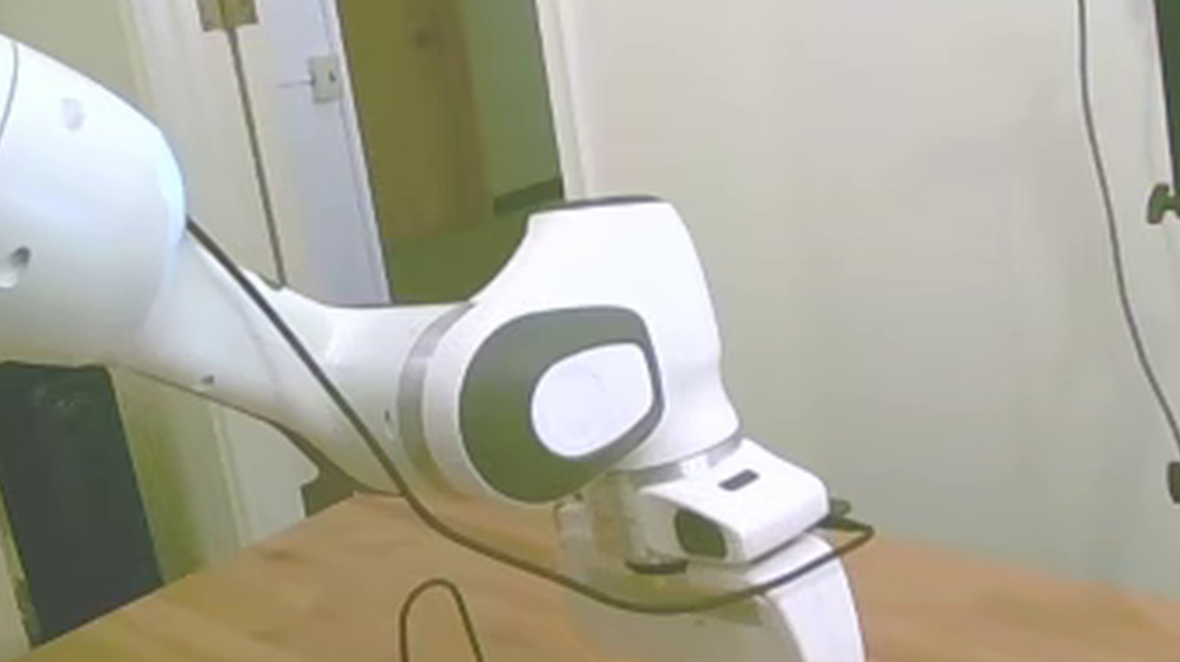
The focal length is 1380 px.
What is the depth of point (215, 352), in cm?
61.9
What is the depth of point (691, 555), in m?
0.674
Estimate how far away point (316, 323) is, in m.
0.664
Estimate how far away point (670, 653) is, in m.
0.728
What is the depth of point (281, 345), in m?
0.647
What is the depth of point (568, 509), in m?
0.788
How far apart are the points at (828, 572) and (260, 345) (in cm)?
28.6
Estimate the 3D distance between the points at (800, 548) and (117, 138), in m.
0.356
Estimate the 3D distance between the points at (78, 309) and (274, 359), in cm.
17.3
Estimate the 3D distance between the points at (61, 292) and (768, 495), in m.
0.331
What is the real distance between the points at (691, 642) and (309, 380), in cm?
23.5
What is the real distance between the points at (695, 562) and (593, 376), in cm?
11.9
